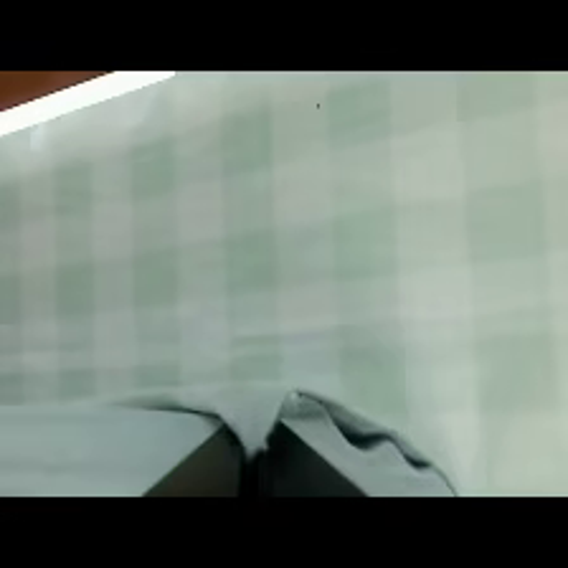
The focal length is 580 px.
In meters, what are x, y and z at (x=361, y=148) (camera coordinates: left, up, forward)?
(-0.071, 0.104, 0.362)

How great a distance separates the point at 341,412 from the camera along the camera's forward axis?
1.179ft

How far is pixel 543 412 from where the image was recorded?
0.308 meters

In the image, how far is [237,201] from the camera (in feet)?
1.316

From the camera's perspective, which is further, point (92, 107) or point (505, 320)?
point (92, 107)

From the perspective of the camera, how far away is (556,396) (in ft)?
1.004

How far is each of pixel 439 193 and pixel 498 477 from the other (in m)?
0.163

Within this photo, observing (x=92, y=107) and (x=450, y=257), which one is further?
(x=92, y=107)

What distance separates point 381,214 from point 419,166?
0.035 m

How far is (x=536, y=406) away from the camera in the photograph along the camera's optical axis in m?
0.310

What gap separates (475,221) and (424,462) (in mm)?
141

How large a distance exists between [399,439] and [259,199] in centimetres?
18.0

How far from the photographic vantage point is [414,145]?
347 mm

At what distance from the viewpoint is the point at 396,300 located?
1.143 feet

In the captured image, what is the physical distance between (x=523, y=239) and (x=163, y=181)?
0.247 metres

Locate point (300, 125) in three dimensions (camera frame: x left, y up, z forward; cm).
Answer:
(-3.5, 12.5, 38.1)

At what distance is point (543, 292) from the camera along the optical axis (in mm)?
312

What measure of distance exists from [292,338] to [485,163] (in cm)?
15.3

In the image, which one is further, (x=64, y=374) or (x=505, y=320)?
(x=64, y=374)

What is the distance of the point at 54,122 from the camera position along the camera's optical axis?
482 mm

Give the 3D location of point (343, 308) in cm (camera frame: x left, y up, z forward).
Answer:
(-6.1, 0.5, 36.3)
